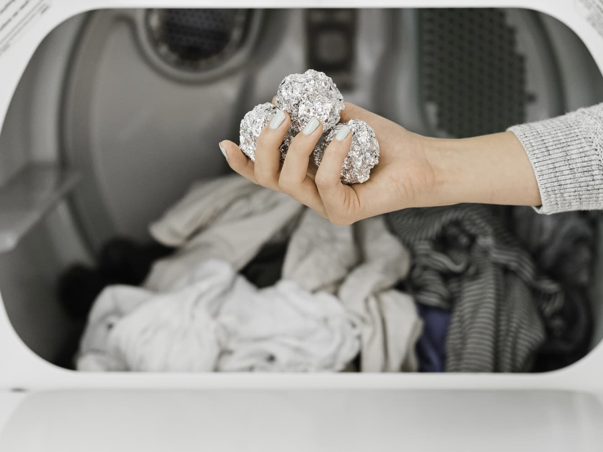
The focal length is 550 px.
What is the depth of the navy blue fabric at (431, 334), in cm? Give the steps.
Edges: (433, 306), (431, 372)
Actual span ≈ 11.2 cm
Span in pixels = √((433 - 431)² + (372 - 306)²) = 66 px
Depth = focal length × actual span / span in pixels = 550 × 11.2 / 66 = 93.3 cm
